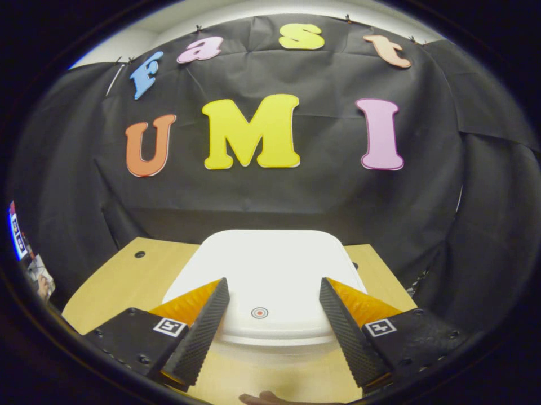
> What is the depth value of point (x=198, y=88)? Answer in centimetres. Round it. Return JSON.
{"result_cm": 53}
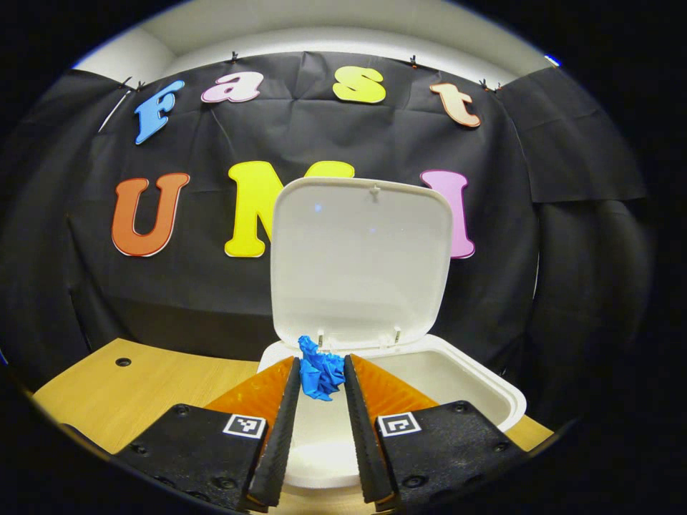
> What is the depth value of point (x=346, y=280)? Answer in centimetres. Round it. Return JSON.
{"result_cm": 21}
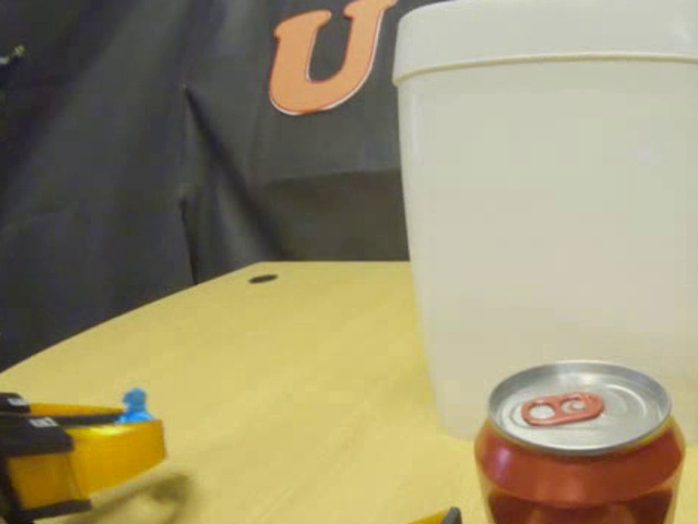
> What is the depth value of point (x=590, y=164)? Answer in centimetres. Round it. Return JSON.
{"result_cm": 21}
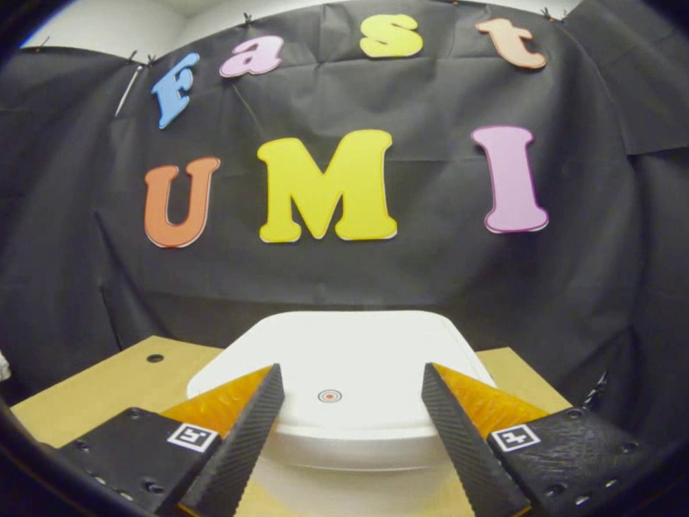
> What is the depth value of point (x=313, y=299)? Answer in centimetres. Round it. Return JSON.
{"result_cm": 69}
